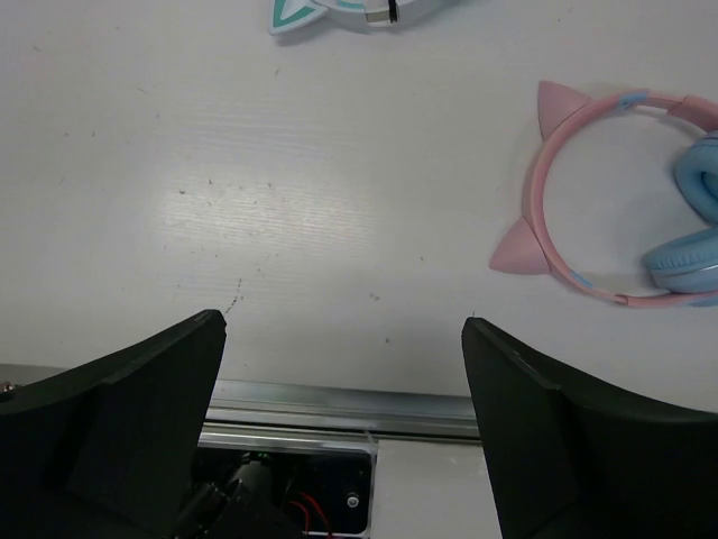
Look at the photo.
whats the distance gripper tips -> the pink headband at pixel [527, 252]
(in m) Close to 0.288 metres.
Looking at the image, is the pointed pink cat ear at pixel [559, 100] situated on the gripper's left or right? Looks like right.
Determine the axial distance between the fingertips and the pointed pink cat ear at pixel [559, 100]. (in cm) About 28.1 centimetres along the axis.
